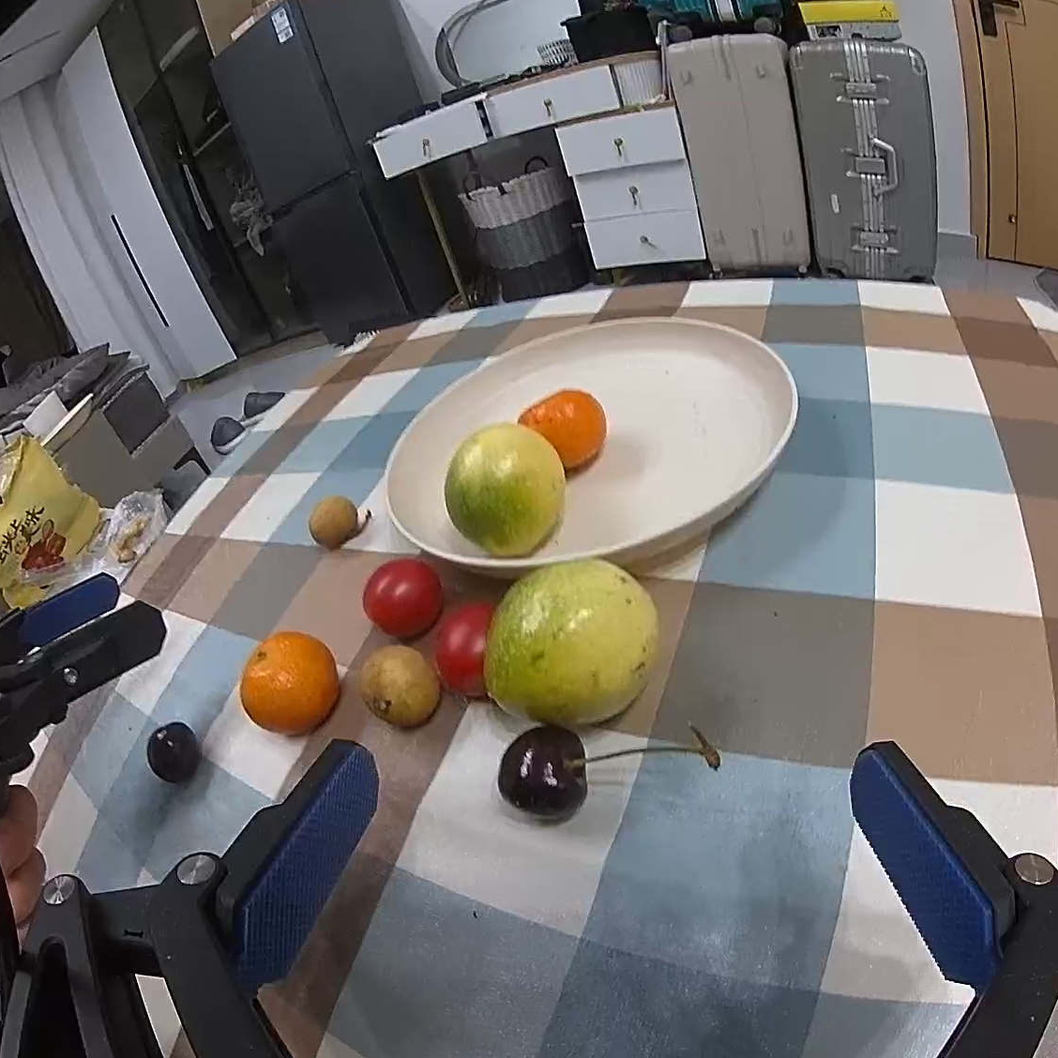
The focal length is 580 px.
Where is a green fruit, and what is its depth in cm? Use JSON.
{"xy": [504, 490], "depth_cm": 23.0}
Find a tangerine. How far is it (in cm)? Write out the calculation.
Position in the image: (565, 429)
Endpoints: (544, 397), (599, 455)
Span in pixels = √((599 − 544)² + (455 − 397)²) = 80 px
Actual span ≈ 3.9 cm
Depth = focal length × actual span / span in pixels = 580 × 3.9 / 80 = 28.3 cm
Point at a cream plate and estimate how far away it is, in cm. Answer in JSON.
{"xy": [699, 410], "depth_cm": 30.1}
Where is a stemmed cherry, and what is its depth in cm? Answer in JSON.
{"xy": [541, 773], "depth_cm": 16.6}
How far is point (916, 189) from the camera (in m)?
1.428
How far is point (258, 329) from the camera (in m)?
2.862
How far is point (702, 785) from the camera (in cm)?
17.2
